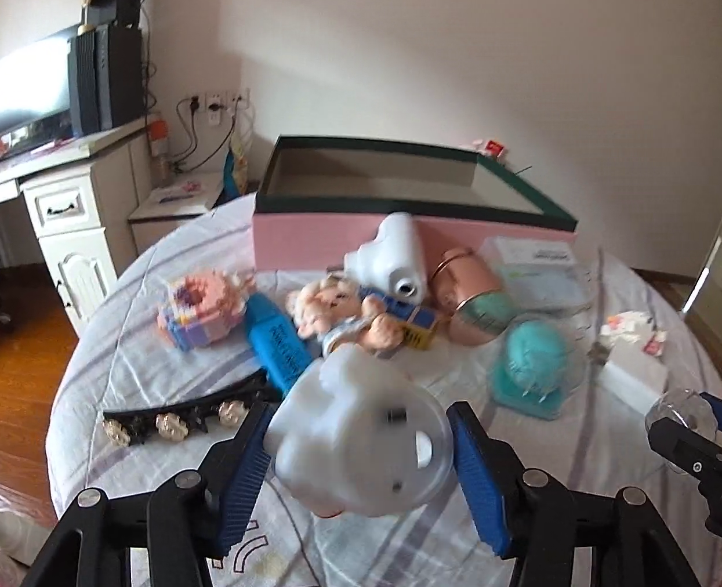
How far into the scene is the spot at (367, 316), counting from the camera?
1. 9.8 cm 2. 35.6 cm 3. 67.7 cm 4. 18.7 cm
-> 4
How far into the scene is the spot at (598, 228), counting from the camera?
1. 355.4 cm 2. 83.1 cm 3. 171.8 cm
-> 3
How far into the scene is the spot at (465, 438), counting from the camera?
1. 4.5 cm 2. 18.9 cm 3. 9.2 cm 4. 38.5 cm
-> 3
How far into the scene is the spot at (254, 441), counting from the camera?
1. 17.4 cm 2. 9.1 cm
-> 2
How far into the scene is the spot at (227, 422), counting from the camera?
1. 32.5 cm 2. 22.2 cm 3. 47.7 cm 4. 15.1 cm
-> 4
